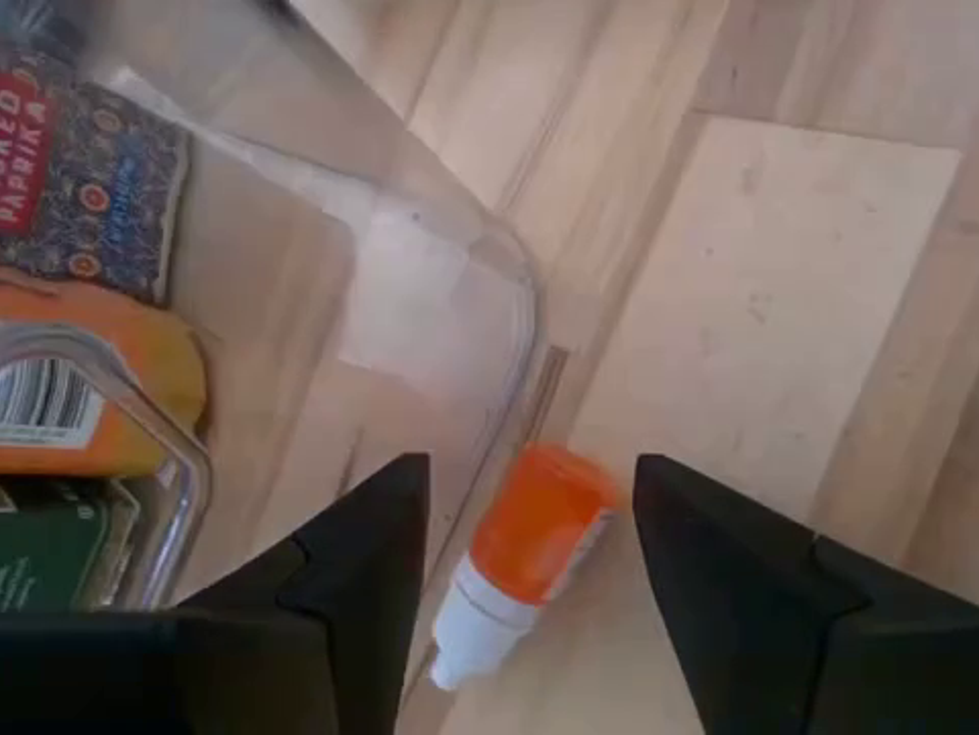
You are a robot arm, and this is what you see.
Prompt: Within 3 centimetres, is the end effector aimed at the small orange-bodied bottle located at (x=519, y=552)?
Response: yep

